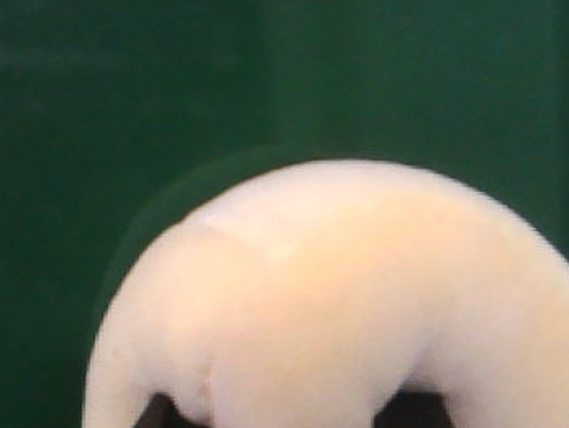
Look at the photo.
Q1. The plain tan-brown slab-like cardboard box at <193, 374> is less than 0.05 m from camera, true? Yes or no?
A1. This photo doesn't show any plain tan-brown slab-like cardboard box.

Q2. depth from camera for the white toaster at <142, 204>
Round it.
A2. This photo doesn't show any white toaster.

